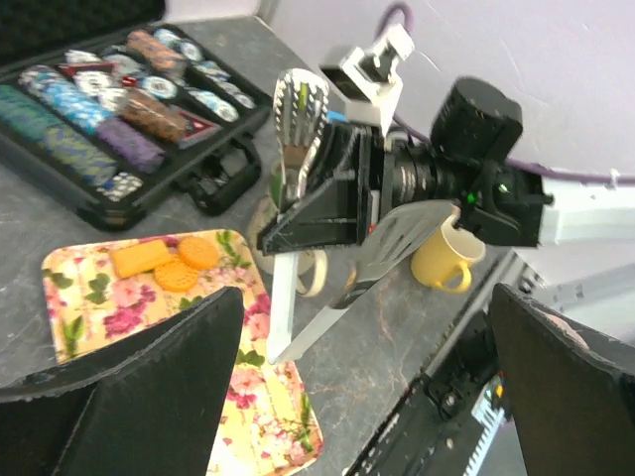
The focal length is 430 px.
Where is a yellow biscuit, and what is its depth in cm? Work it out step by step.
Pixel: (195, 250)
Endpoints: (177, 246), (217, 259)
Apparent size = sqrt((217 - 177)^2 + (259 - 246)^2) = 42 px
Real size: about 4.6 cm
Distance = focal length * real size / apparent size = 430 * 4.6 / 42 = 47.1 cm
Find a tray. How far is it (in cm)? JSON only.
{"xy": [102, 306], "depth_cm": 43.7}
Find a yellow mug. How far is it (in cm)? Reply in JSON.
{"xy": [452, 250], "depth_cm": 61.1}
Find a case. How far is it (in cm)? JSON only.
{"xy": [6, 37], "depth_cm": 47.1}
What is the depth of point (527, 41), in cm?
68.2
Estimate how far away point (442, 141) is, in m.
0.37
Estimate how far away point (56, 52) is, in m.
0.52
